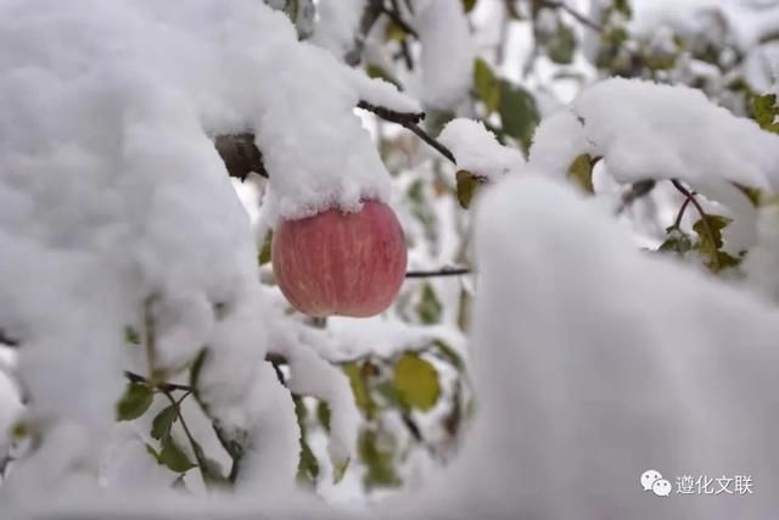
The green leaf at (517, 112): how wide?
3.6 cm
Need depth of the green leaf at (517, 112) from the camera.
117.9 cm
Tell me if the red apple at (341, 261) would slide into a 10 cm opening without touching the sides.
Yes
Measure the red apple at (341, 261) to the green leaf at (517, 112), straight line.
51.9 cm
